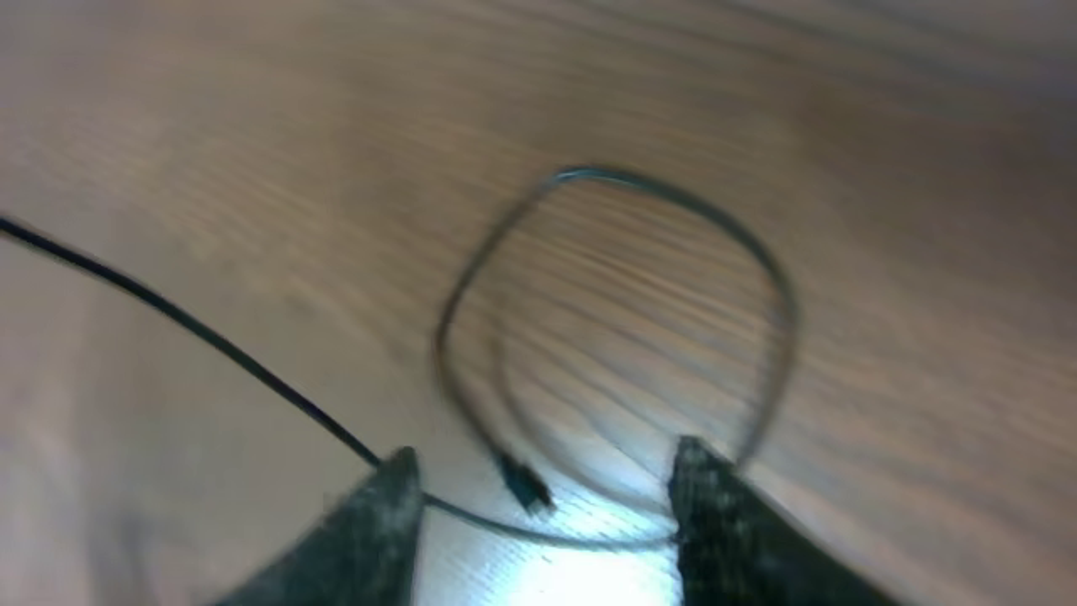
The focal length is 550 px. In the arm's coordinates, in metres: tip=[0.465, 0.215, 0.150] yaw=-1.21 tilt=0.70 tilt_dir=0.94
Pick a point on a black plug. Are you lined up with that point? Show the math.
Black plug: pixel (525, 485)
Where the gripper would land if it went straight down: (686, 428)
Gap right in the picture ≈ -0.077 m
Gap up in the picture ≈ -0.032 m
Picture right, in the arm's axes = (cos(yaw), sin(yaw)) = (cos(-1.21), sin(-1.21)) = (0.353, -0.936)
Picture up, in the arm's axes = (-sin(yaw), cos(yaw)) = (0.936, 0.353)
Move = gap right × picture right + gap up × picture up = -0.077 × (0.353, -0.936) + (-0.032) × (0.936, 0.353) = (-0.057, 0.061) m
New position = tip + move = (0.465, 0.215) + (-0.057, 0.061) = (0.408, 0.276) m
Length of the move = √((-0.057)² + 0.061²) = 0.083 m
Lined up (within 0.02 m)? 0.083 ≥ 0.02, so no
